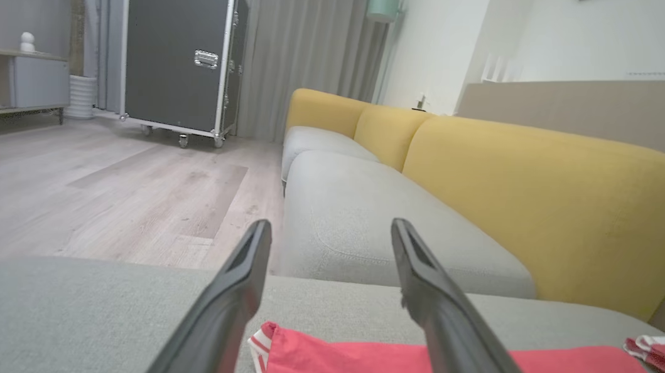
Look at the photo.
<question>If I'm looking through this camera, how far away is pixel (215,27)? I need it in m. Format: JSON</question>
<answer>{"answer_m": 2.23}</answer>
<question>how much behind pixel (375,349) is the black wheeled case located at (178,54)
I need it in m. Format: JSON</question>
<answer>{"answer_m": 1.97}</answer>
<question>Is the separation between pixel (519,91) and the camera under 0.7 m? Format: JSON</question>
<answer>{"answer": false}</answer>
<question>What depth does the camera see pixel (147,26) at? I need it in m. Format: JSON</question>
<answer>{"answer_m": 2.15}</answer>
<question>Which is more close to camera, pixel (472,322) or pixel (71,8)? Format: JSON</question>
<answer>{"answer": "pixel (472,322)"}</answer>
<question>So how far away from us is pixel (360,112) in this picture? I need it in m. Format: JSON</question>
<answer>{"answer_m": 2.76}</answer>
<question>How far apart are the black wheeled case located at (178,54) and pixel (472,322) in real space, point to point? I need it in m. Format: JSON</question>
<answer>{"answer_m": 2.65}</answer>
